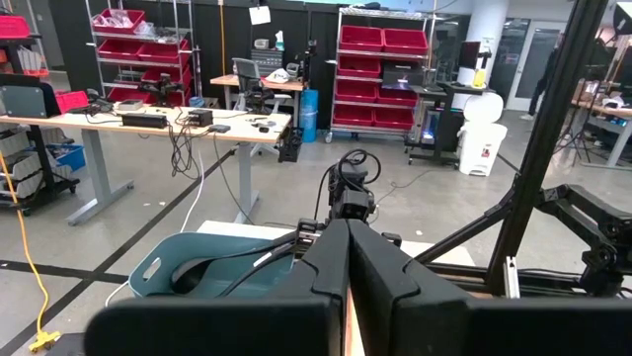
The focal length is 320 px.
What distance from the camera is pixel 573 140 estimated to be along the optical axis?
472.8 cm

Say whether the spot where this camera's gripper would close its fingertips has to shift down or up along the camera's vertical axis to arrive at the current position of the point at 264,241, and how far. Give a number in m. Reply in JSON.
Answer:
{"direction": "down", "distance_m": 0.109}

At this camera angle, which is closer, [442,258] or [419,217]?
[442,258]

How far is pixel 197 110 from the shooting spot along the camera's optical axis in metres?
2.256

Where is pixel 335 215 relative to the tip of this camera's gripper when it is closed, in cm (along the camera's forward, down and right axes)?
(47.6, 4.3, 2.0)

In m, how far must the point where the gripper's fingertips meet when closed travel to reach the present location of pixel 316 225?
0.472

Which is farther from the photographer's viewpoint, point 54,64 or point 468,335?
point 54,64

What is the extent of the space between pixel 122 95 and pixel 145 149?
147.6cm

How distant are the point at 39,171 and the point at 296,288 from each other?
330.5 centimetres

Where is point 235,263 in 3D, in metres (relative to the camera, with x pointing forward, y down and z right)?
(0.687, 0.178, -0.179)

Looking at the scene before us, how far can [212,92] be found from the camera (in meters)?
5.010

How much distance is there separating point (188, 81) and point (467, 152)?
13.166 feet

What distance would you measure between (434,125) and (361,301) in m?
4.444

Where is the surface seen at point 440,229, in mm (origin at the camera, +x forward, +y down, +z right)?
(2702, 415, 1036)

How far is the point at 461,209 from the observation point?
3.058m

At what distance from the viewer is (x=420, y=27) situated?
444.0 cm

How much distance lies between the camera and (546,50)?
4.715 meters

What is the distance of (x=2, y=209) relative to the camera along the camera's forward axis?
2.489m

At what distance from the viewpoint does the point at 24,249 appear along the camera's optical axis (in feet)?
6.872

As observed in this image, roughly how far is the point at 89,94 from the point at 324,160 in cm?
245.4

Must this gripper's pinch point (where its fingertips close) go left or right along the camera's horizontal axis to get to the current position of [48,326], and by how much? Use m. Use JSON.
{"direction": "left", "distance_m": 1.361}

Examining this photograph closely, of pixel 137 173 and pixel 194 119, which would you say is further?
pixel 137 173

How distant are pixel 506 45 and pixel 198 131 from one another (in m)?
4.748

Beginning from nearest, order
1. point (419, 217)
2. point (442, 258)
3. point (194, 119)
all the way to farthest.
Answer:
point (442, 258) < point (194, 119) < point (419, 217)

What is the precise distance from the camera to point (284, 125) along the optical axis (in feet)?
7.483

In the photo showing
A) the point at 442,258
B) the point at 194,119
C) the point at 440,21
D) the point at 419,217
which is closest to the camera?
the point at 442,258

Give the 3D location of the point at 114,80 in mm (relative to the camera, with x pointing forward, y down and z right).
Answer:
(4868, -1540, -3145)
